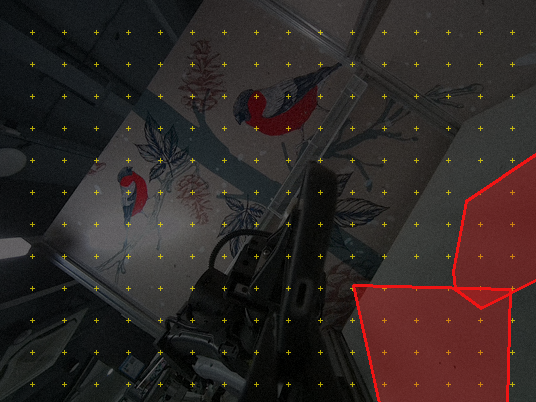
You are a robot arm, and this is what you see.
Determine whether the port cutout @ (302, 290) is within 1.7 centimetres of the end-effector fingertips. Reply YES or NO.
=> NO
